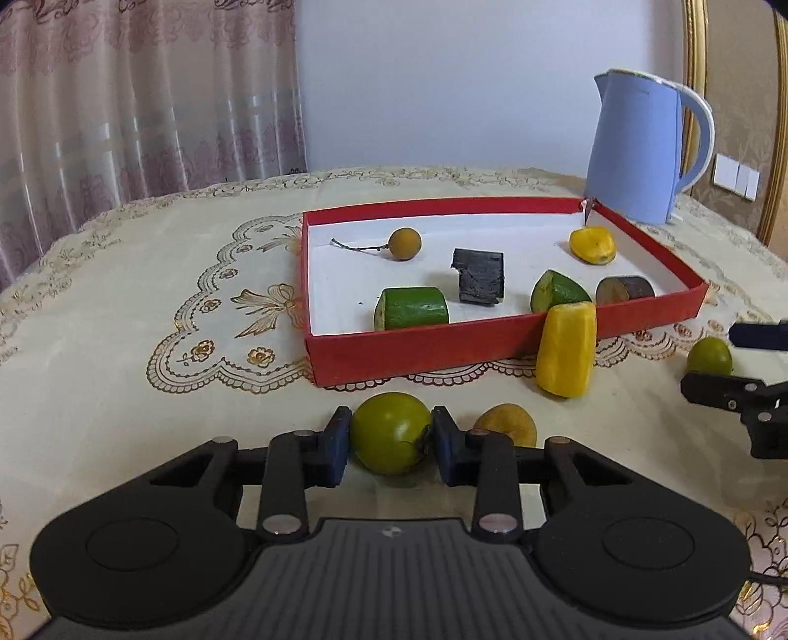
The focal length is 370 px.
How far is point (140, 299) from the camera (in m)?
0.268
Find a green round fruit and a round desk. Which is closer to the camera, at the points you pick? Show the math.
Green round fruit: pixel (390, 432), depth ≈ 12.9 cm
Round desk: pixel (123, 305), depth ≈ 26.0 cm
Compare the depths: 12.9 < 26.0
Answer: green round fruit
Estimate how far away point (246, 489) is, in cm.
13.3
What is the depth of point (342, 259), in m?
0.304
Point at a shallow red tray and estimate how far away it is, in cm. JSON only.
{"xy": [419, 345], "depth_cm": 18.4}
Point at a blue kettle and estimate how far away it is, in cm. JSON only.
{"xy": [636, 148], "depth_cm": 39.8}
